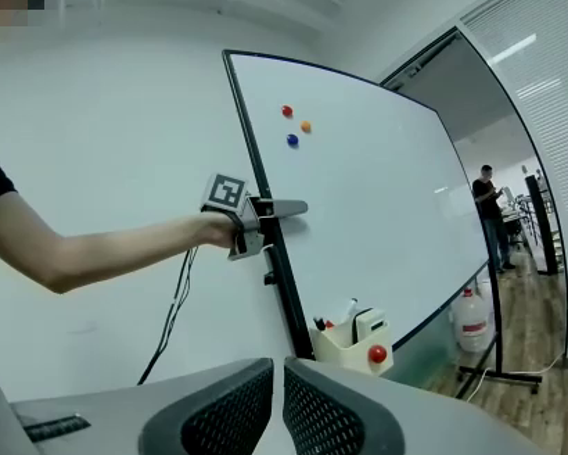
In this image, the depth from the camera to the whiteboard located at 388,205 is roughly 55.2 cm.
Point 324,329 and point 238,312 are 56.0 cm apart.
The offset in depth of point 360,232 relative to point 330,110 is -8.2 cm.
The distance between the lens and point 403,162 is 64.8 cm.
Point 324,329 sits 35.3 cm from the camera.
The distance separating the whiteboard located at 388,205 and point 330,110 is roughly 31.6 cm.
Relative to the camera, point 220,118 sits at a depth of 112.7 cm.
